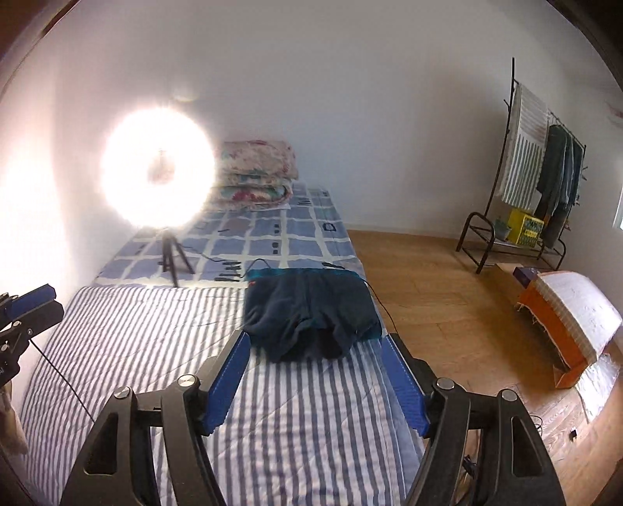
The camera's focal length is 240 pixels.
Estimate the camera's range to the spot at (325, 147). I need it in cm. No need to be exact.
149 cm
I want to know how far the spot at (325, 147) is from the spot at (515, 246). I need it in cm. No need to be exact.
165 cm
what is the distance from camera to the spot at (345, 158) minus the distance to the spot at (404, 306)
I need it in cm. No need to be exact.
43 cm
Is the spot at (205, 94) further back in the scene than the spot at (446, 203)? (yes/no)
No
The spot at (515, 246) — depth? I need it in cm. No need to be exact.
141 cm
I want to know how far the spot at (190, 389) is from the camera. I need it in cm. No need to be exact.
7 cm
